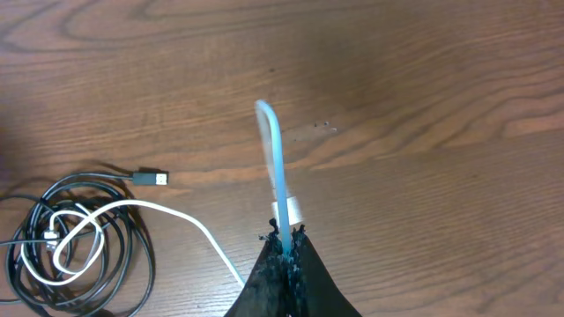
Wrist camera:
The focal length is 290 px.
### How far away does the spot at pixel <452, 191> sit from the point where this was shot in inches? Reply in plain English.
I'd say 12.6in.

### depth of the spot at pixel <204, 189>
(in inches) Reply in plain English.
I'd say 13.3in.

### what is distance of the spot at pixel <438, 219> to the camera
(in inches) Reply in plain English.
About 12.5in from the camera.

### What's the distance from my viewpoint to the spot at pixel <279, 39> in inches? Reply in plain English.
Around 14.1in.

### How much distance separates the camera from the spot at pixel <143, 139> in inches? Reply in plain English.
It's about 13.8in away.

